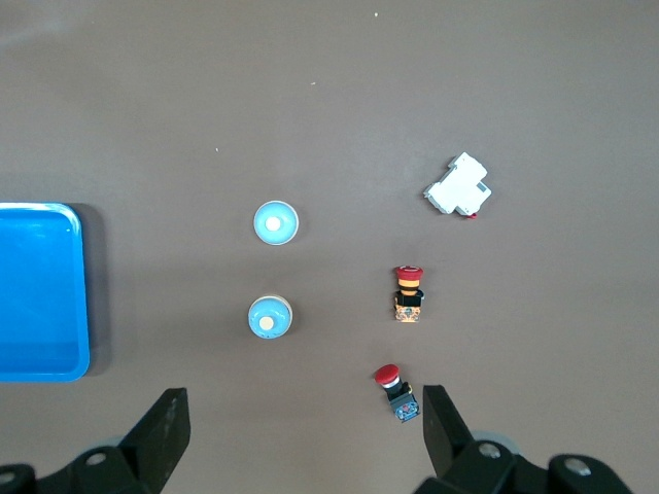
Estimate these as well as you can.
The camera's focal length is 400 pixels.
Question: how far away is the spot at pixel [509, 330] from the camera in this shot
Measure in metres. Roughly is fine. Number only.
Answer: 0.59

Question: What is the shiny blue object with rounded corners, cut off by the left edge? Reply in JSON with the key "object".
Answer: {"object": "tray"}

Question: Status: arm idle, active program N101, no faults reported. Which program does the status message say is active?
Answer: Program N101

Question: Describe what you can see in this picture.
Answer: A plain grey surface has a blue tray at the left edge, two round light blue objects with white centres near the middle, and a white toy-like object and two small toy figures on the right. Two black gripper fingers reach in from the bottom of the picture.

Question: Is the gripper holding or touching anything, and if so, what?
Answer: The gripper isn't holding anything.

